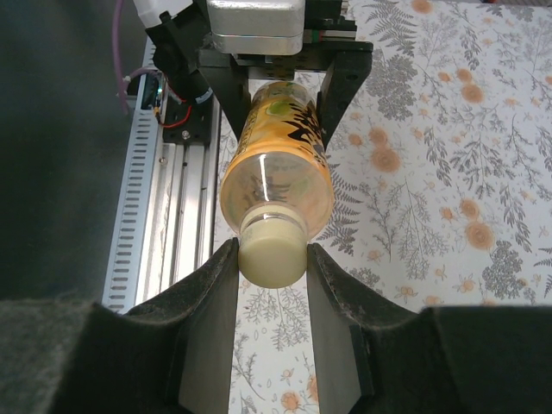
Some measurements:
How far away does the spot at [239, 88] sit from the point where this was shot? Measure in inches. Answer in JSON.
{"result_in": 9.0}

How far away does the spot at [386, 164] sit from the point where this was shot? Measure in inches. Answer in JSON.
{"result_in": 20.5}

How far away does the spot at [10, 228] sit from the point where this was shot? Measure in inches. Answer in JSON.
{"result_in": 17.5}

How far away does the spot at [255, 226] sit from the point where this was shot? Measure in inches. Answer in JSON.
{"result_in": 5.6}

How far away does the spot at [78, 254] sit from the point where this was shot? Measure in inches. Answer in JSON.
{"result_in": 17.2}

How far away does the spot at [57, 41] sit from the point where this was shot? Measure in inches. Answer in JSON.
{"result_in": 22.2}

